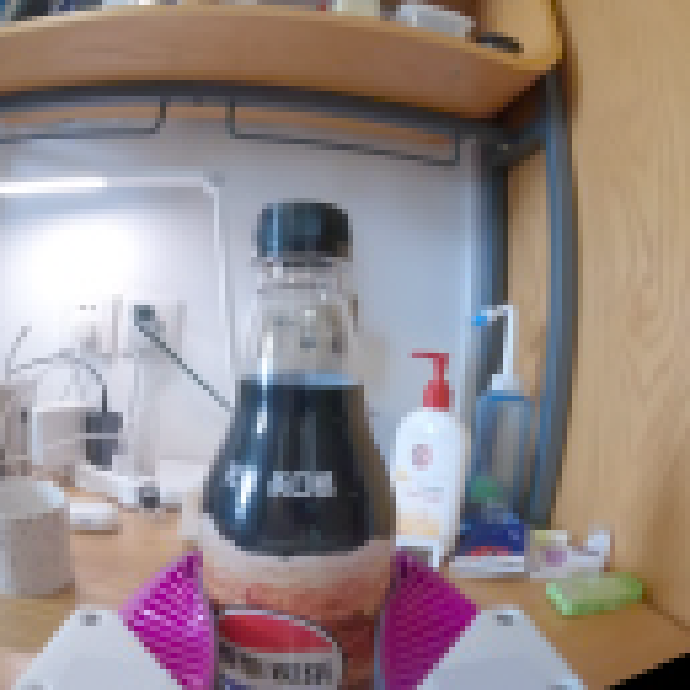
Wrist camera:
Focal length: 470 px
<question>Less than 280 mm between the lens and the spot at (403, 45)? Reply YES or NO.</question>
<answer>NO</answer>
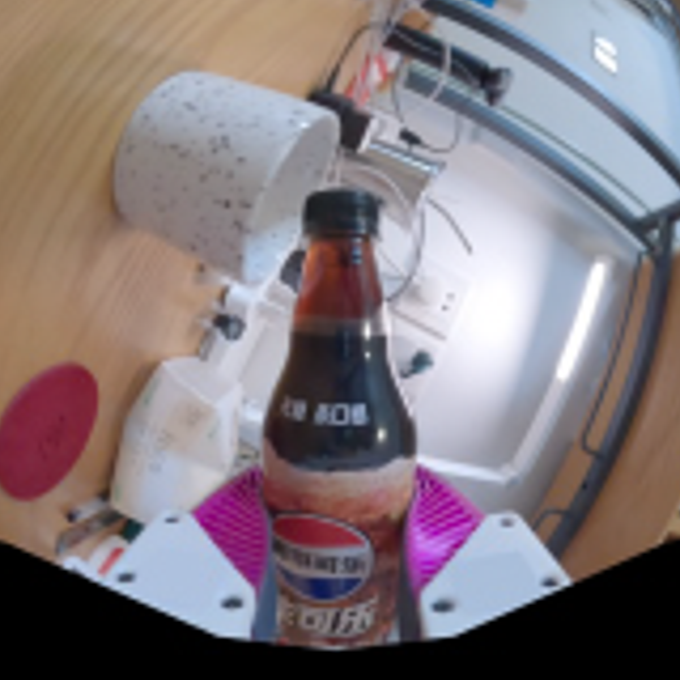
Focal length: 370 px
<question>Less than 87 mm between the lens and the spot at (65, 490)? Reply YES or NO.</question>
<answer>NO</answer>
